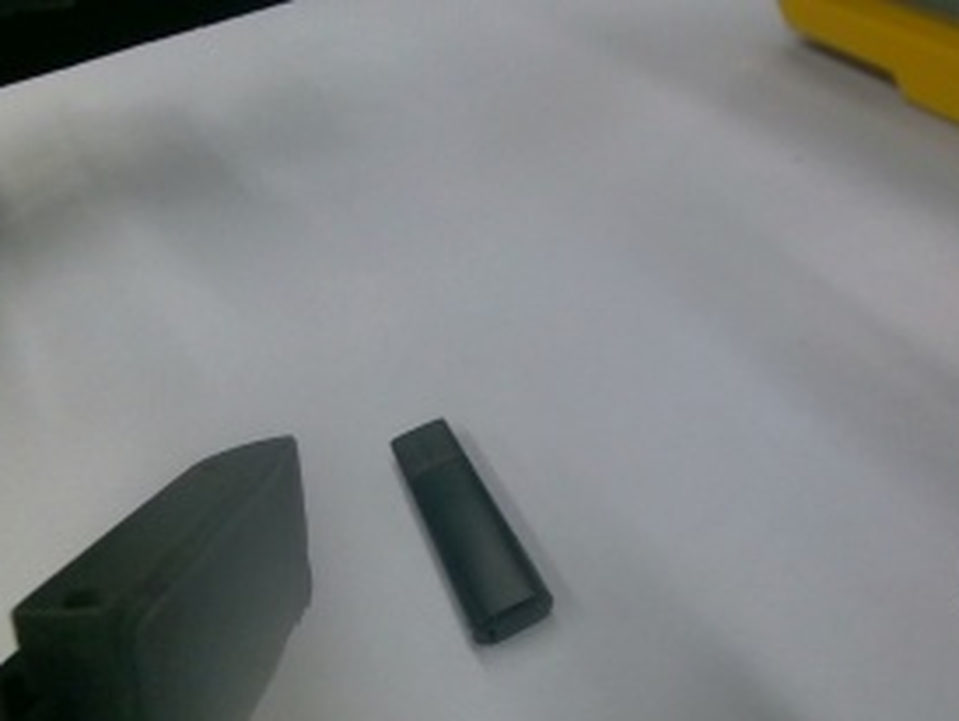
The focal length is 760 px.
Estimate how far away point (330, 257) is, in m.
0.266
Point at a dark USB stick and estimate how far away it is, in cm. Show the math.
Pixel: (502, 589)
Opposite edges: (435, 546), (498, 514)
Apparent span = sqrt((498 - 435)^2 + (546 - 514)^2) = 71 px
Physical span ≈ 1.6 cm
Depth = focal length * physical span / apparent span = 760 * 1.6 / 71 = 17.1 cm
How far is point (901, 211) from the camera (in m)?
0.244
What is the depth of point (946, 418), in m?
0.188
